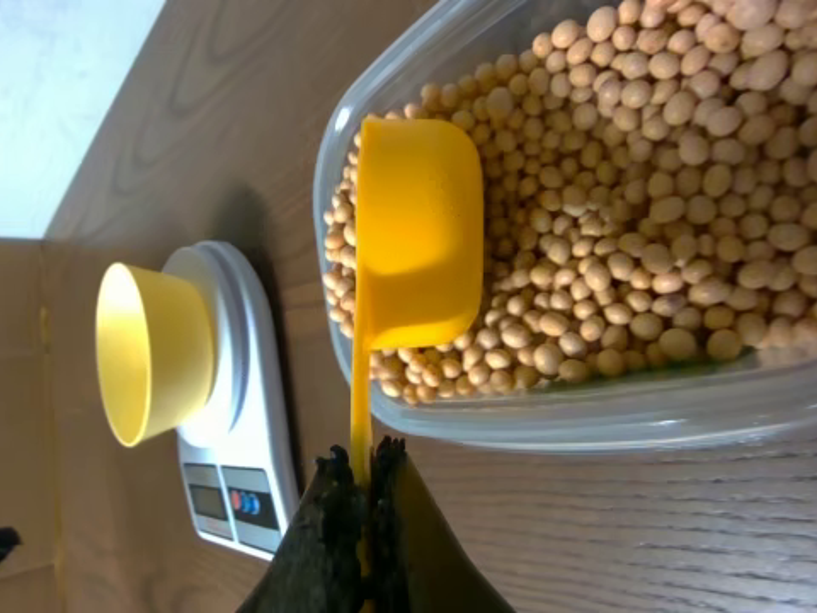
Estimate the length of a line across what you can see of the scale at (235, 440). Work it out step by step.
Actual size ≈ 21.5 cm
Edge pixels: (204, 242), (249, 554)
Size in the image = √((249 - 204)² + (554 - 242)²) = 315 px
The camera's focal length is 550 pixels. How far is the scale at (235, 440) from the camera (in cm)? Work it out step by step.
Depth = focal length × actual size / size in the image = 550 × 21.5 / 315 = 37.5 cm
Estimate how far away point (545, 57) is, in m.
0.15
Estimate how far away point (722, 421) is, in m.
0.10
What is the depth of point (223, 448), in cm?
38.2
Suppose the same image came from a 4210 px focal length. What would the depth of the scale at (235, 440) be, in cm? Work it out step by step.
Depth = focal length × actual size / size in the image = 4210 × 21.5 / 315 = 287.3 cm
